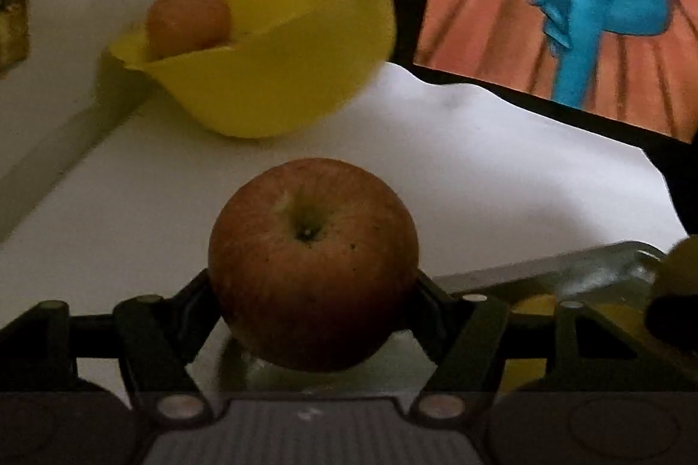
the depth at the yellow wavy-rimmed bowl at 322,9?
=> 21.8cm
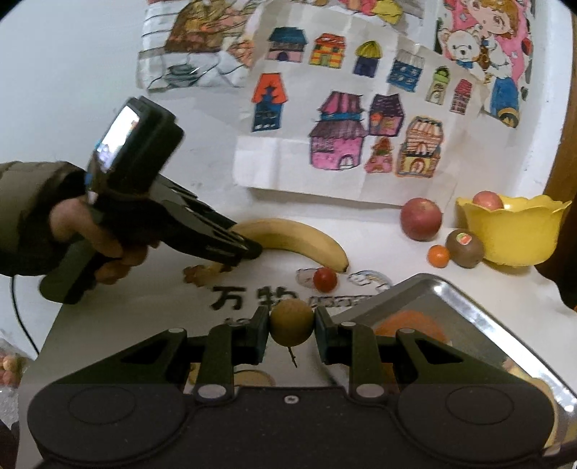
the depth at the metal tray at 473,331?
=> 24.4cm
